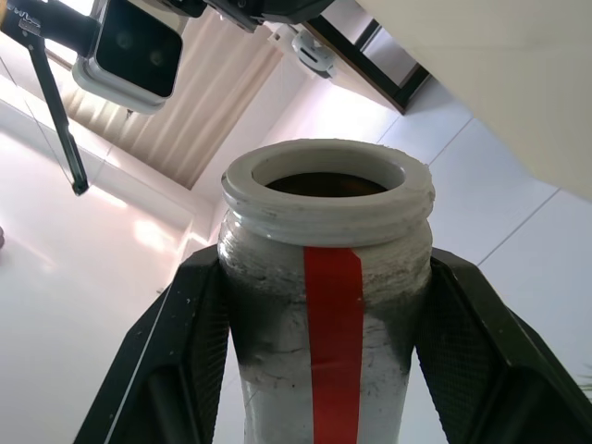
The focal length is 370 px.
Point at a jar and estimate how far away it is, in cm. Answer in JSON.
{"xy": [331, 203], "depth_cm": 6.3}
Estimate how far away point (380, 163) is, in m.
0.081
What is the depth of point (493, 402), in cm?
6.2
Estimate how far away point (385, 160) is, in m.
0.080
